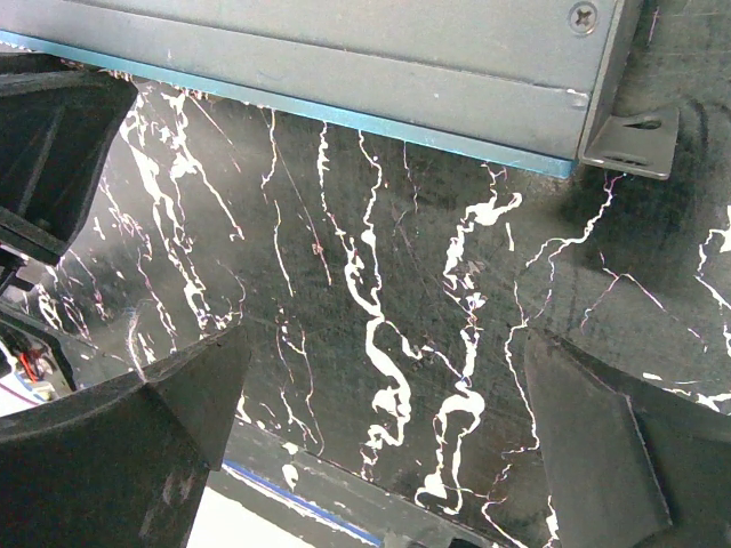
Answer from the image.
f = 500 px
**Quick one: depth of the spot at x=680, y=39?**
Roughly 12 centimetres from the viewpoint.

**depth of the spot at x=399, y=354**
I'd estimate 24 centimetres.

**Depth reading at the spot at x=268, y=308?**
About 28 centimetres.

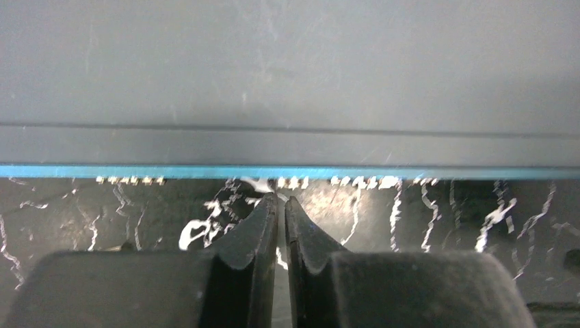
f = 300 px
**Quick one: depth of the spot at x=117, y=223?**
Roughly 17 centimetres from the viewpoint.

**depth of the spot at x=282, y=96**
I'd estimate 13 centimetres.

**Depth reading at the spot at x=351, y=102?**
About 13 centimetres.

